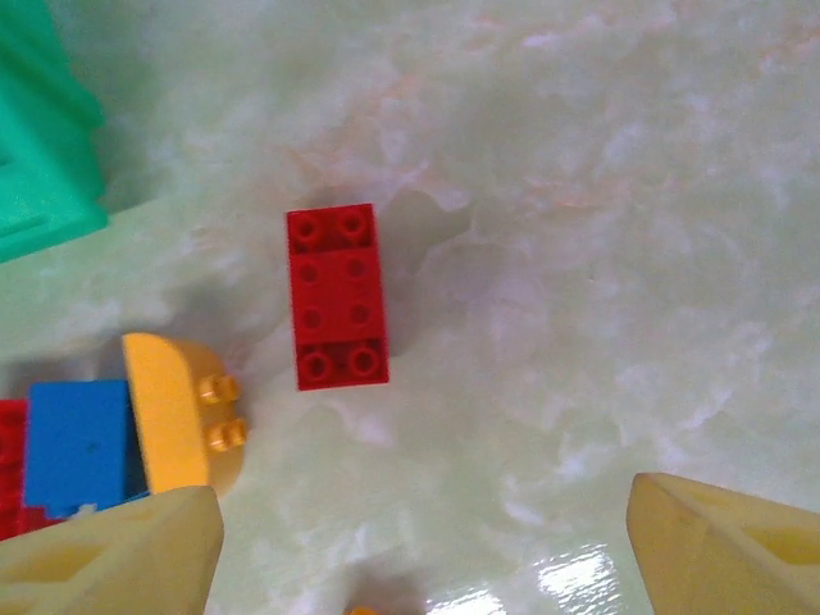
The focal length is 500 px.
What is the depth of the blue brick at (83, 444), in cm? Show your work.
Actual size ~ 3.8 cm
Edge pixels: (81, 382), (85, 504)
Size in pixels = sqrt((85 - 81)**2 + (504 - 382)**2) = 122 px
Depth = focal length * actual size / size in pixels = 500 * 3.8 / 122 = 15.6 cm
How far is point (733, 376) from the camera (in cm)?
18.6
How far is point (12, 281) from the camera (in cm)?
19.6
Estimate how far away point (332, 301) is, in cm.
17.2
